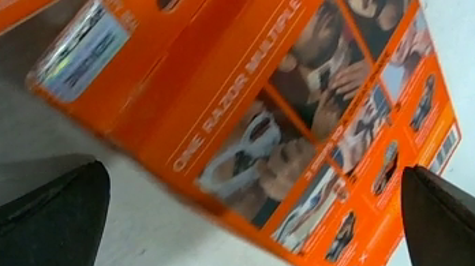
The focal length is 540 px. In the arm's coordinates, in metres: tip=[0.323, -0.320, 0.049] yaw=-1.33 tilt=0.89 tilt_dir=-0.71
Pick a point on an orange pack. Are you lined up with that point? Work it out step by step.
Orange pack: pixel (251, 52)
Spot straight below the gripper: (256, 174)
Offset right in the image ≈ -0.005 m
Offset up in the image ≈ 0.037 m
Image right, in the arm's axes = (cos(yaw), sin(yaw)) = (cos(-1.33), sin(-1.33)) = (0.238, -0.971)
Image up, in the arm's axes = (-sin(yaw), cos(yaw)) = (0.971, 0.238)
Move = offset right * image right + offset up * image up = -0.005 * (0.238, -0.971) + 0.037 * (0.971, 0.238) = (0.035, 0.014) m
New position = tip + move = (0.323, -0.320) + (0.035, 0.014) = (0.358, -0.306) m
Length of the move = sqrt(0.035^2 + 0.014^2) = 0.038 m
Lined up (within 0.02 m)? 0.038 >= 0.02, so no
